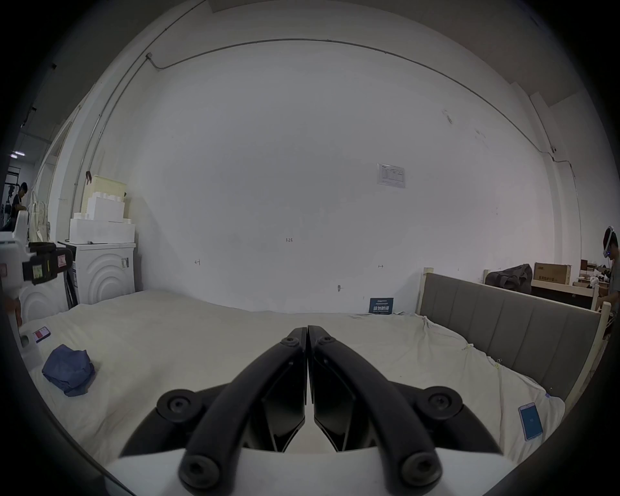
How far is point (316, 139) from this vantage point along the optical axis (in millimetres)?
1139

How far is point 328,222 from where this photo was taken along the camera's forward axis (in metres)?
1.153

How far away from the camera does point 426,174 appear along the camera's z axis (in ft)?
3.822

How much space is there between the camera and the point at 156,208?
3.679ft

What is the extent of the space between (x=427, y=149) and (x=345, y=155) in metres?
0.735

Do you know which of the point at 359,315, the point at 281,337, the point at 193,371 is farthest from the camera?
the point at 359,315

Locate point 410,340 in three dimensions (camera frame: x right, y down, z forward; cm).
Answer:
(47.1, 43.2, 70.8)

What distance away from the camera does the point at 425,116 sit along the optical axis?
115.2cm

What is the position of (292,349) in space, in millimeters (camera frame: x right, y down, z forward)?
(-9, 47, 78)

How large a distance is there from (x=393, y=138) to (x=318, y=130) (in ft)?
1.895

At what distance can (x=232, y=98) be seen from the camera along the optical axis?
1.111 meters

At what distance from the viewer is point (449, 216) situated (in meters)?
1.176

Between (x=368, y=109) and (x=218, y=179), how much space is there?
4.155 ft

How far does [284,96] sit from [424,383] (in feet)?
6.190

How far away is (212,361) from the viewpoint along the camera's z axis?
50.2 centimetres

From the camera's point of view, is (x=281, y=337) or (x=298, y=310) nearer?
(x=281, y=337)

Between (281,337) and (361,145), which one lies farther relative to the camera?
(361,145)

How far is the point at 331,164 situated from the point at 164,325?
52.84 inches

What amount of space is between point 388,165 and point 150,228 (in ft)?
6.280

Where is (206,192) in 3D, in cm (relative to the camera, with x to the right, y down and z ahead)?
(-73.3, -39.3, 113.0)

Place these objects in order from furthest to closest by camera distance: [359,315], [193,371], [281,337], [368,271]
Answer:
[368,271] > [359,315] > [281,337] > [193,371]

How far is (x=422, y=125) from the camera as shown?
3.785 feet
